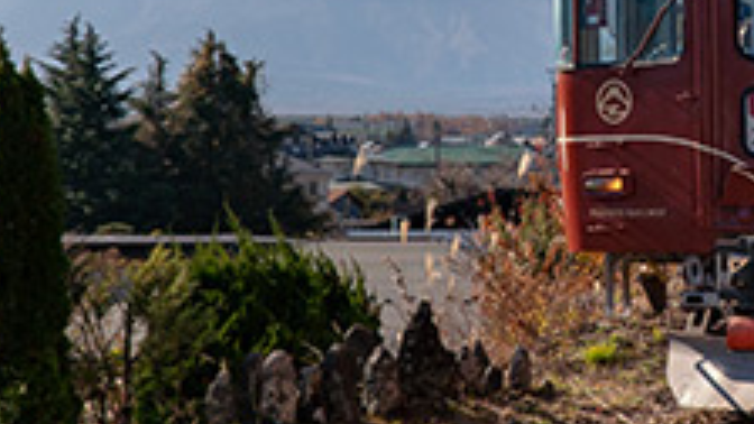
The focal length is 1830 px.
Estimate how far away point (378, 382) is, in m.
9.645
